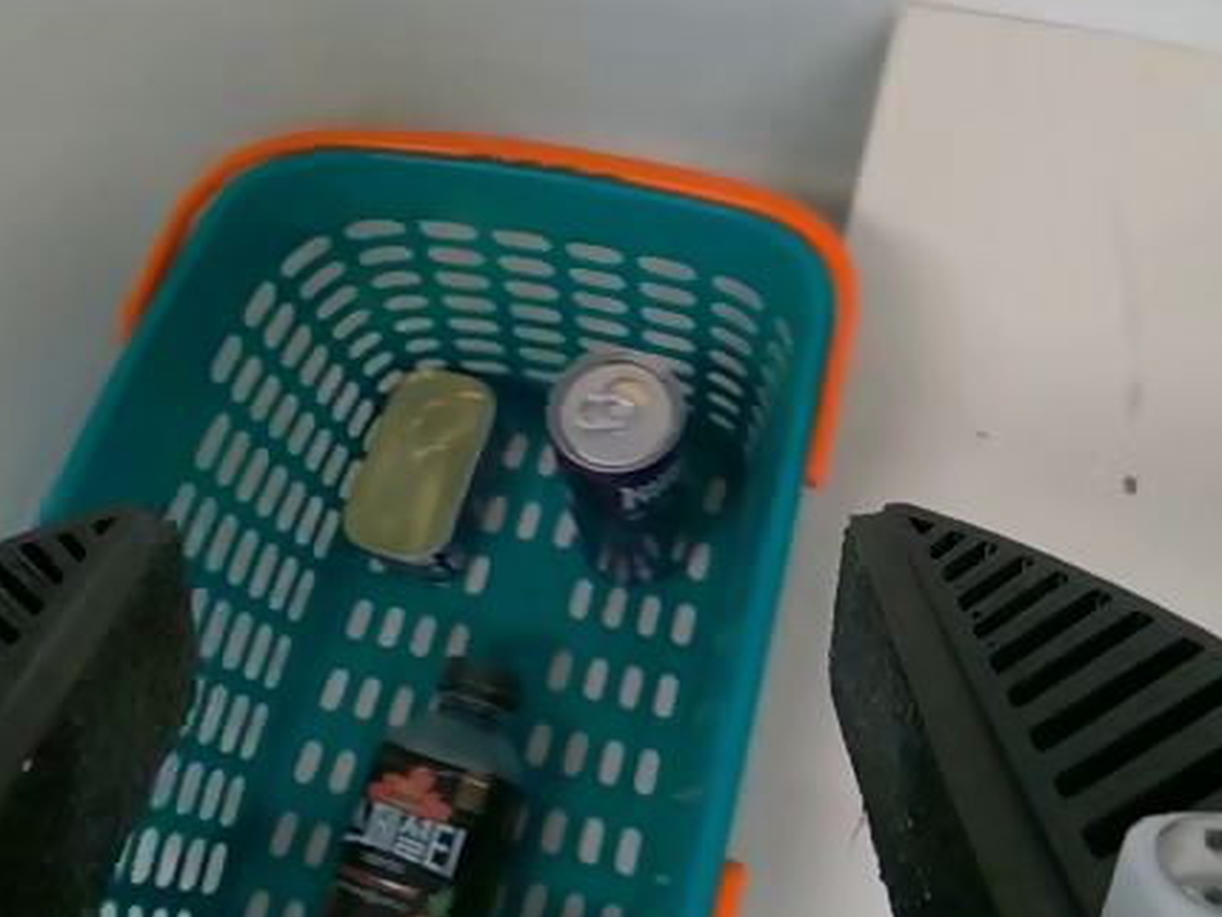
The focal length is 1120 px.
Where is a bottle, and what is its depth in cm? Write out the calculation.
Pixel: (418, 869)
Opposite edges: (345, 832), (494, 884)
Size in the image = sqrt((494 - 345)**2 + (884 - 832)**2) = 158 px
Actual size ~ 6.8 cm
Depth = focal length * actual size / size in the image = 1120 * 6.8 / 158 = 48.2 cm
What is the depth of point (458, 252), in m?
0.53
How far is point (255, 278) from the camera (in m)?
0.48
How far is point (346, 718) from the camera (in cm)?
56.2
